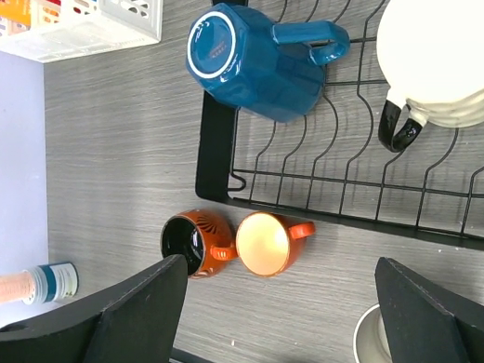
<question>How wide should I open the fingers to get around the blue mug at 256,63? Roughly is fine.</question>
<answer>Looks like 71 millimetres.</answer>
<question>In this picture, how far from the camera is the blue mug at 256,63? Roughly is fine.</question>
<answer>268 millimetres.</answer>
